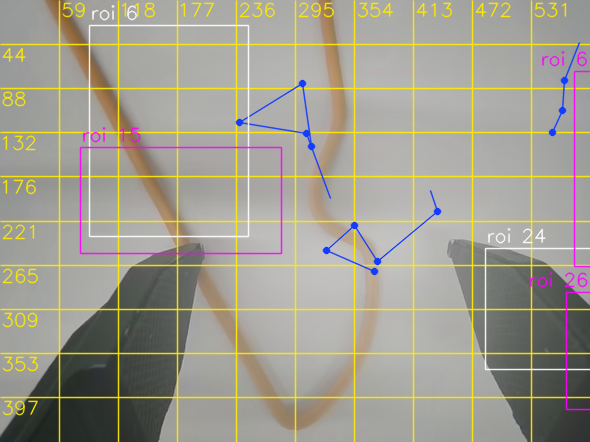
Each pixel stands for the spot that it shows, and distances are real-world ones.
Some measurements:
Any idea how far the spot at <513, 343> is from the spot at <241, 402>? ~2.9 inches.
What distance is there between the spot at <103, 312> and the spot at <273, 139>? ~2.6 inches.
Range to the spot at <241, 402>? ~4.1 inches.
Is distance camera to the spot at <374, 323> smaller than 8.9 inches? Yes.
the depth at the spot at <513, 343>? ~2.8 inches.
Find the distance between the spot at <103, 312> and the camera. ~2.5 inches.
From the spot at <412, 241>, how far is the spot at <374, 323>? ~1.1 inches.
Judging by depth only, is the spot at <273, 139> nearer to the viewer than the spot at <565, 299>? No.
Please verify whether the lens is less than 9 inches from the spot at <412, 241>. Yes.
